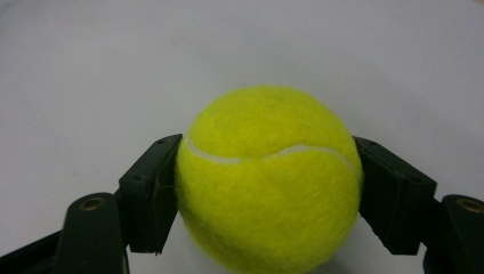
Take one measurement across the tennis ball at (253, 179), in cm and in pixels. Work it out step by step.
True span ≈ 5.8 cm
Edges: (177, 179), (361, 179)
Apparent span = 361 - 177 = 184 px
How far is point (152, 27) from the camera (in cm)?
16.2
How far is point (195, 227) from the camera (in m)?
0.075
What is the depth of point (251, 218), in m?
0.066
